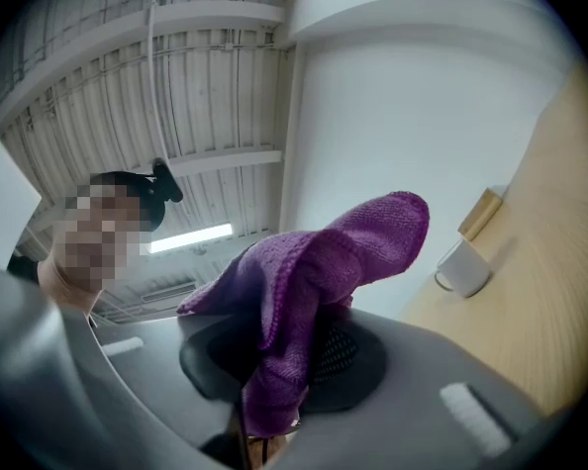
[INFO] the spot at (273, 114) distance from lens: 1.50 m
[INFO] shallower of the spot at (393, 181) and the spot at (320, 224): the spot at (393, 181)
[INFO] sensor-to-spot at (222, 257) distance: 2.56 m
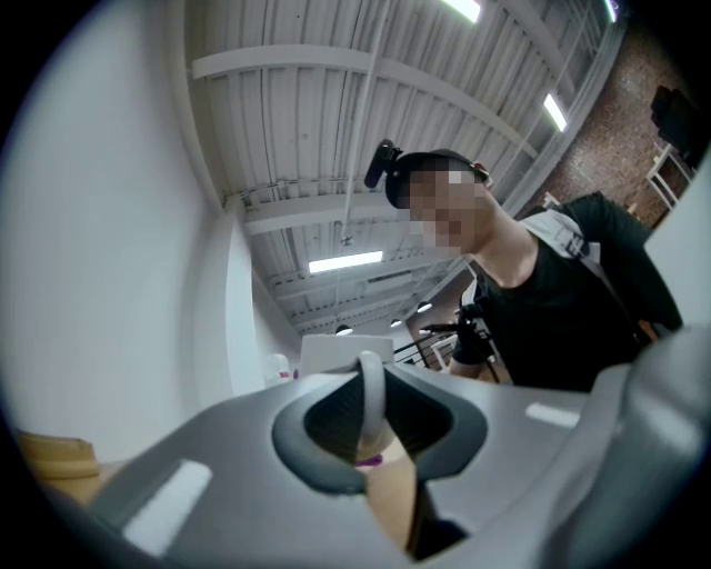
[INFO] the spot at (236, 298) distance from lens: 1.06 m
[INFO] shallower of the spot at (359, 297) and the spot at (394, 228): the spot at (394, 228)
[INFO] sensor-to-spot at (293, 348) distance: 3.72 m
